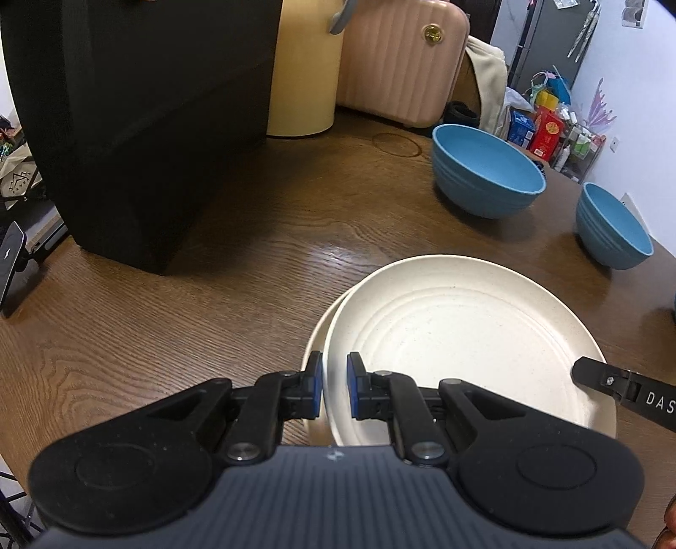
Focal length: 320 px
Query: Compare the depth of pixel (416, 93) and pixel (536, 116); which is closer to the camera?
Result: Pixel (416, 93) is nearer the lens.
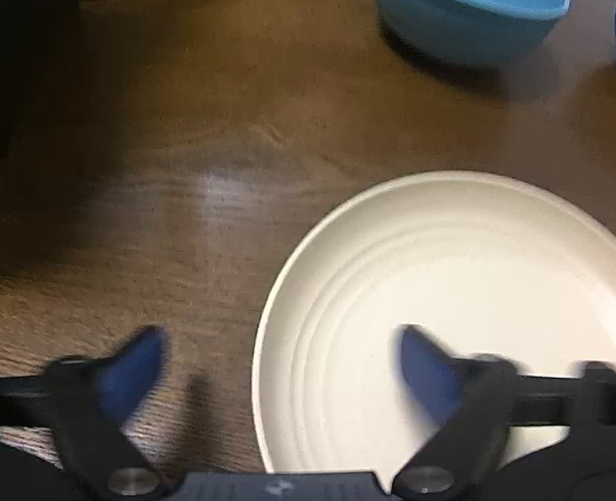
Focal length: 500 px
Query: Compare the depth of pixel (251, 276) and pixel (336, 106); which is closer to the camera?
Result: Pixel (251, 276) is nearer the lens.
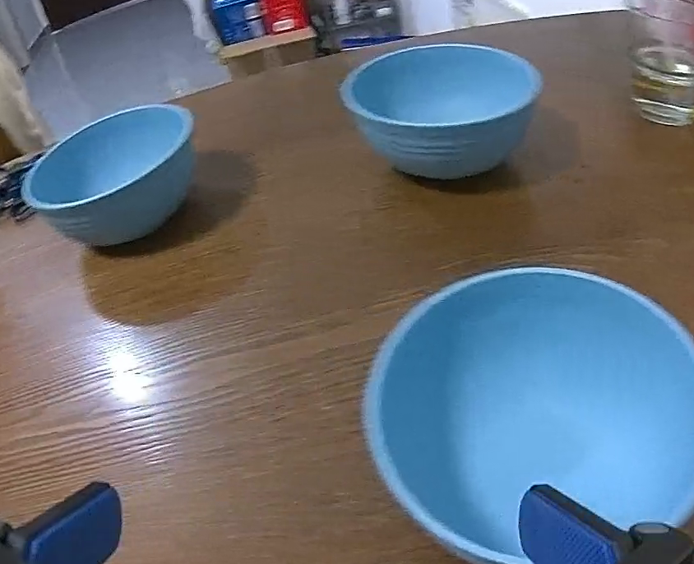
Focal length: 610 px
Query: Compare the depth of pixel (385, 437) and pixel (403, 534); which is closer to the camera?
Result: Pixel (385, 437) is nearer the lens.
